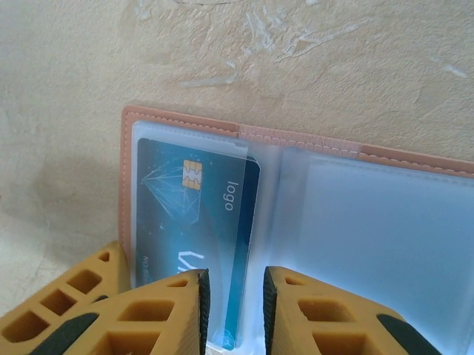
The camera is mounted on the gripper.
fingertips to the left of the teal credit card? True or false?
=> False.
The open card holder at 184,117 won't move. To reach it, does the teal credit card go up or down in the image?
=> up
Would a 10 mm forward shift leave the gripper's fingertips beyond the teal credit card? True or false?
=> False.
Is the open card holder at 184,117 over to the left of my hand? True or false?
=> True.
